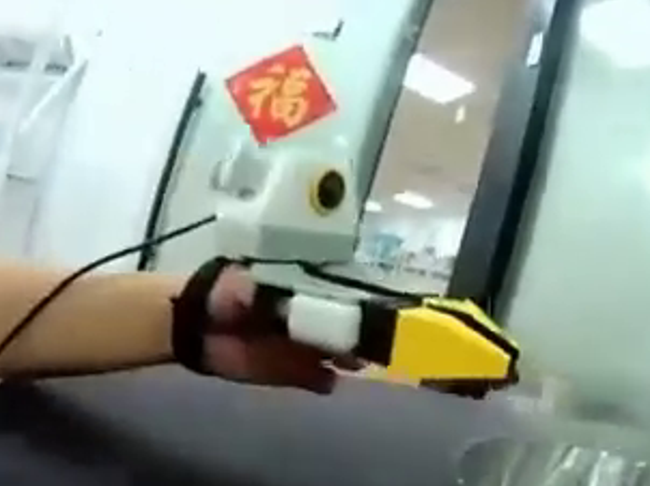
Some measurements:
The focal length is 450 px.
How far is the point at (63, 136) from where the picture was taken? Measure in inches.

Estimated at 66.5 inches.

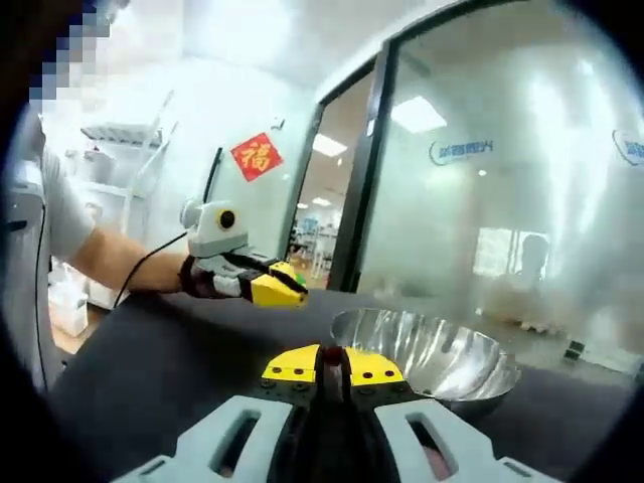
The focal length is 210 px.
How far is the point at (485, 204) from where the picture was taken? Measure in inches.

Estimated at 18.2 inches.

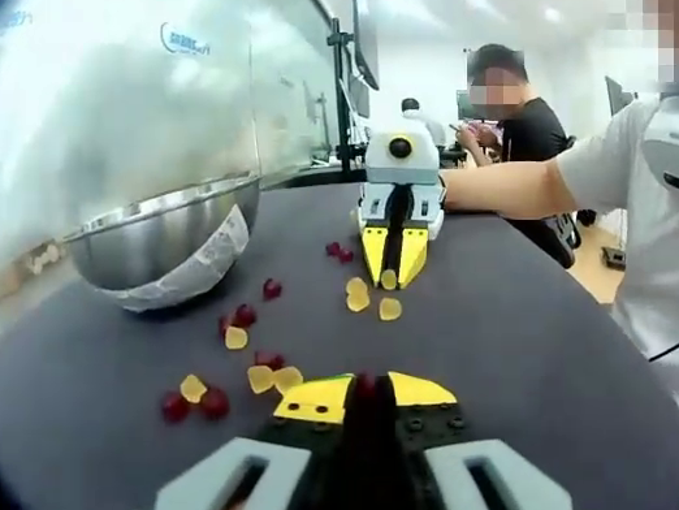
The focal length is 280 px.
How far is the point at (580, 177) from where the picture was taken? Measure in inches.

Estimated at 10.2 inches.

